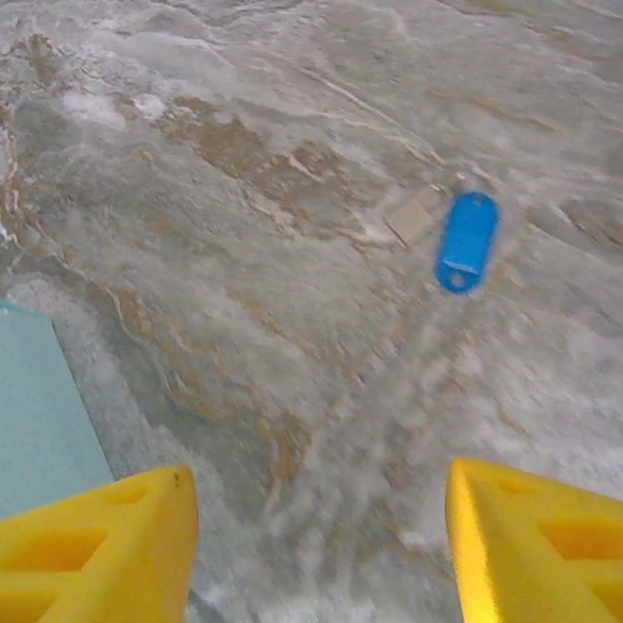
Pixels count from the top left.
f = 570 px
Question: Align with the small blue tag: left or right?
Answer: Right.

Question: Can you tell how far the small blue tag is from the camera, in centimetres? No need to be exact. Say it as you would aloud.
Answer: Twenty-six centimetres.

